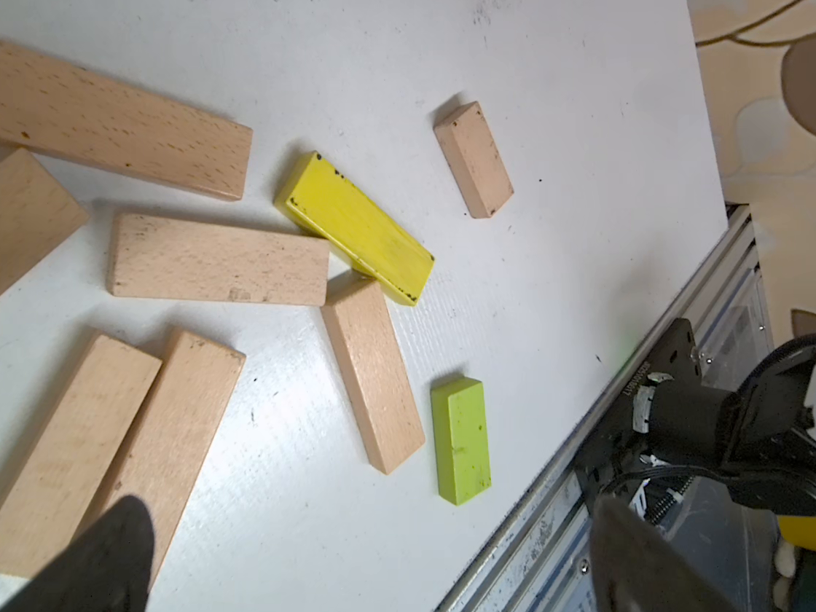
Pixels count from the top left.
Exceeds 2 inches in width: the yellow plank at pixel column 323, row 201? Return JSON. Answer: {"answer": false}
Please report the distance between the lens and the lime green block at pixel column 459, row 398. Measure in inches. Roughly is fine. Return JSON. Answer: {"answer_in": 11}
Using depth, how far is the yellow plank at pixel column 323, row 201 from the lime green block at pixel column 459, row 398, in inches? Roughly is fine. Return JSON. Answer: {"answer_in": 5}
